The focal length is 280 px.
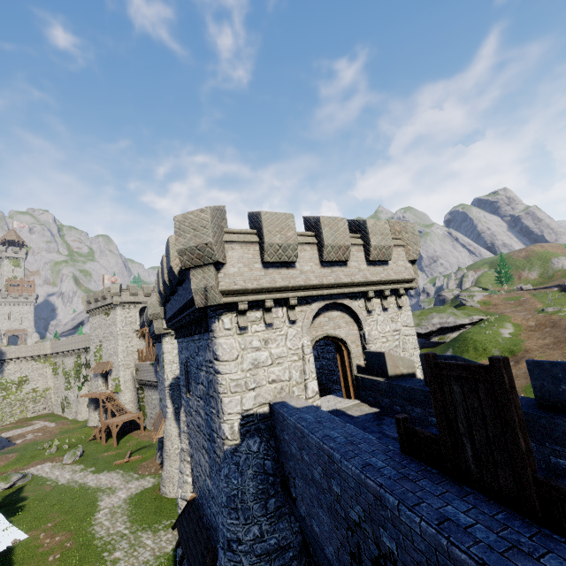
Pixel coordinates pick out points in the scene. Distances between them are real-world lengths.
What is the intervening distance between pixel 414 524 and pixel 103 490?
34812mm

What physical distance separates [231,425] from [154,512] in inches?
818

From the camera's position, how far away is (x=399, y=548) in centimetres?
364

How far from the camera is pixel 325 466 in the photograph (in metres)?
5.62

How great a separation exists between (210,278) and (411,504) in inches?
293

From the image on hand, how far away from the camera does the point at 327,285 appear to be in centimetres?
1133

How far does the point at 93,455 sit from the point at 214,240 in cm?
4255

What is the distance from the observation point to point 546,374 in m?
5.62

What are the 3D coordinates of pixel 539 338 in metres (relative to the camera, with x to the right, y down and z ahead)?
(35.23, 7.60, 38.94)

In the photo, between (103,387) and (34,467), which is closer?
(34,467)

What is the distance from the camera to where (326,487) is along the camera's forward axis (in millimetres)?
5664

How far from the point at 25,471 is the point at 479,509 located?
50127 millimetres

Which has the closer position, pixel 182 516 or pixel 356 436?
pixel 356 436

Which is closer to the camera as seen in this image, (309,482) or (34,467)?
(309,482)

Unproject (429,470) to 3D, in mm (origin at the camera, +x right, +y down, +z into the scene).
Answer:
(2180, 2786, 4215)

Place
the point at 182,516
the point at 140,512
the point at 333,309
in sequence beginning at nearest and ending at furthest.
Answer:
the point at 333,309, the point at 182,516, the point at 140,512

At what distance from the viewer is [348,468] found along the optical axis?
15.6ft

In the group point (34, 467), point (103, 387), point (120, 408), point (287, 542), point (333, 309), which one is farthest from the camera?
point (103, 387)

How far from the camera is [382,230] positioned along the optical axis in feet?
41.7

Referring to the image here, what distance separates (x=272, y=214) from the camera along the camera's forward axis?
33.4 feet

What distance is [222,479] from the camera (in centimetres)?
899

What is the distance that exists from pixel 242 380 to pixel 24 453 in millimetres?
50043

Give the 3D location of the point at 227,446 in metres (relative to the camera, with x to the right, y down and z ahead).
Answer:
(-1.77, 5.23, 9.08)
